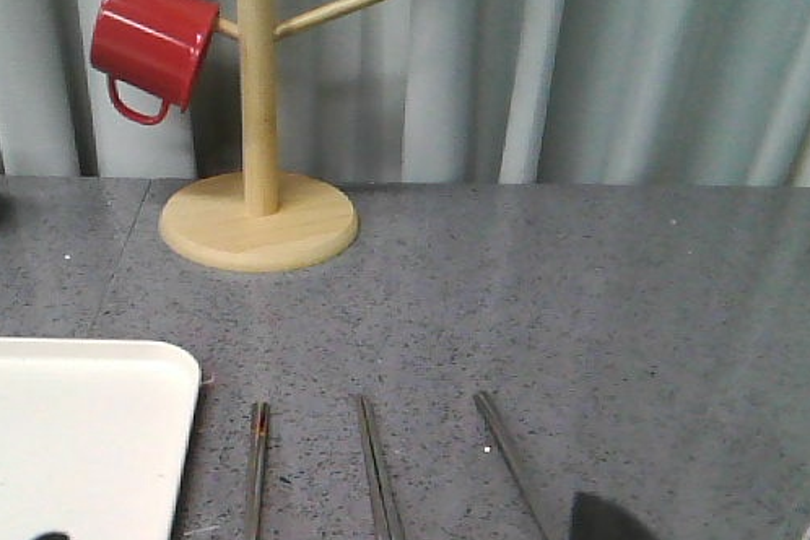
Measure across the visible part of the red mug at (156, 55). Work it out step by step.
Actual span ~ 7.0 cm
Edge pixels: (93, 34), (199, 70)
Apparent span = sqrt((199 - 93)**2 + (70 - 34)**2) = 112 px
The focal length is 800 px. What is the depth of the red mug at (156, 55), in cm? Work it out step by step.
Distance = focal length * actual span / apparent span = 800 * 7.0 / 112 = 50.0 cm
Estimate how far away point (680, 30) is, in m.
0.62
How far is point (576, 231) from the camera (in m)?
0.61
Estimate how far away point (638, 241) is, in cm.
60.2
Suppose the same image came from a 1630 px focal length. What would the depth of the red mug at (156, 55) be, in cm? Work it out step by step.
Distance = focal length * actual span / apparent span = 1630 * 7.0 / 112 = 101.9 cm
